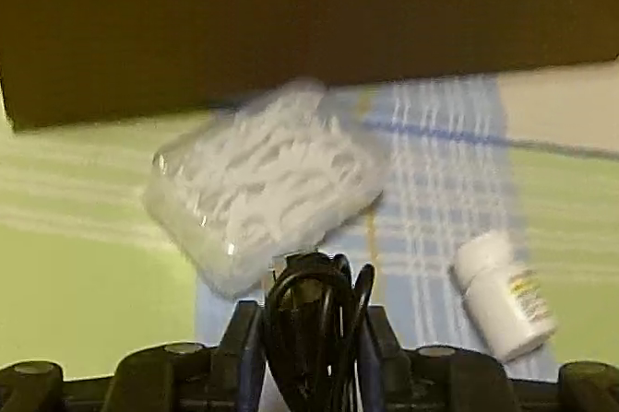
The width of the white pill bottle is 2.9 cm.
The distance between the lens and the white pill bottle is 24.3 cm.
